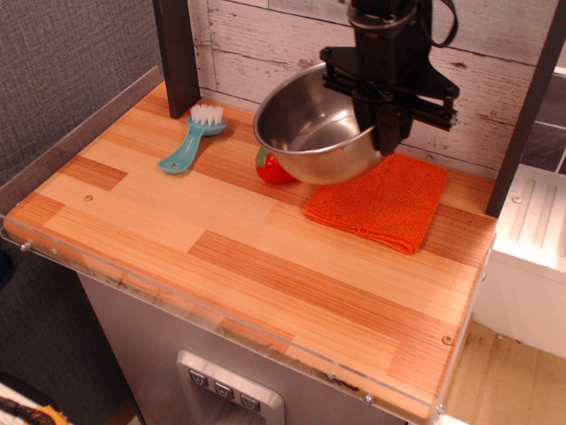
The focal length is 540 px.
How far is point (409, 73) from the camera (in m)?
0.346
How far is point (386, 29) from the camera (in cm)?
30.7
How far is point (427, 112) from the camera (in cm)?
34.7
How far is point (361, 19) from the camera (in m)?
0.315
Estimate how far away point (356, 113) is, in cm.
38.0
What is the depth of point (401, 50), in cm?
33.0
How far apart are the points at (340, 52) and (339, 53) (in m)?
0.001
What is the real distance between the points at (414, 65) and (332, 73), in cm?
6.2
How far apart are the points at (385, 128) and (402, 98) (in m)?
0.027
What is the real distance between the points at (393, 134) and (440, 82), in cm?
4.9
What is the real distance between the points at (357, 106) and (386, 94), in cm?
2.2
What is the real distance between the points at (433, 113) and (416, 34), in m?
0.050
